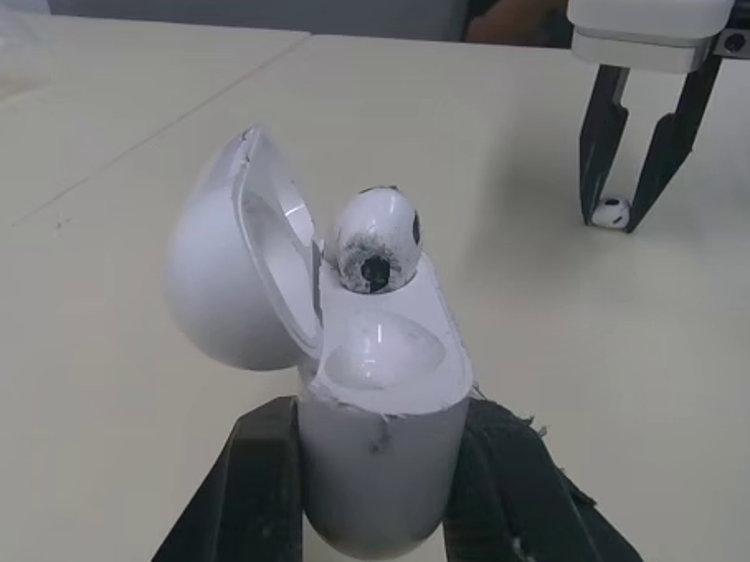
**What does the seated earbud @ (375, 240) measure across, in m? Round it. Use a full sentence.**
Width-wise, the seated earbud @ (375, 240) comes in at 0.01m.

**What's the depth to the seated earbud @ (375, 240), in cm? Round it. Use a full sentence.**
From the lens, the seated earbud @ (375, 240) is about 8cm away.

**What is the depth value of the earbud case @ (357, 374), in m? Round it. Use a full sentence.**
From the lens, the earbud case @ (357, 374) is about 0.07m away.

